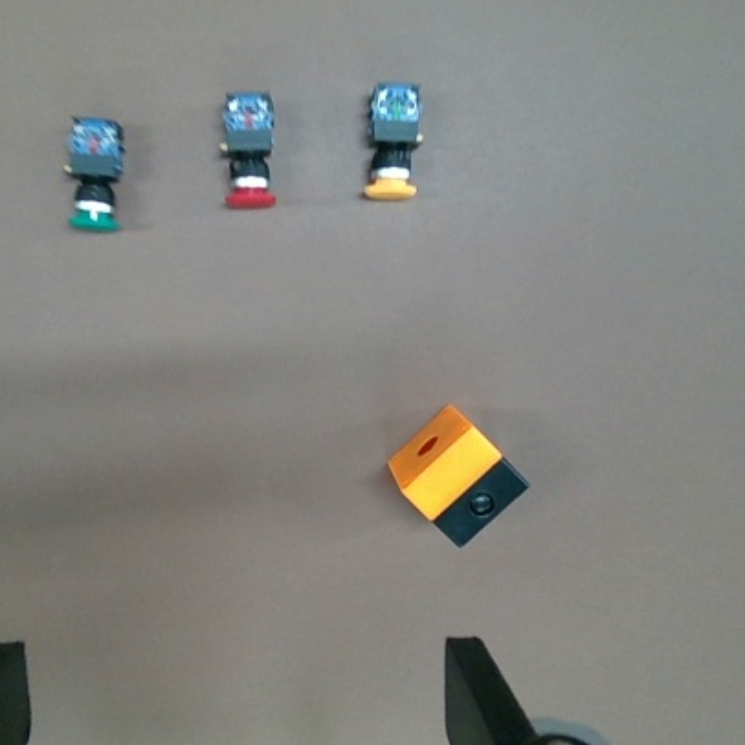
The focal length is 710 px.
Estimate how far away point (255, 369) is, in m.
0.577
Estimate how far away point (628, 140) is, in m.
0.540
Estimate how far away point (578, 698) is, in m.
0.641
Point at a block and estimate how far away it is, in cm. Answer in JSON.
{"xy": [452, 472], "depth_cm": 51.8}
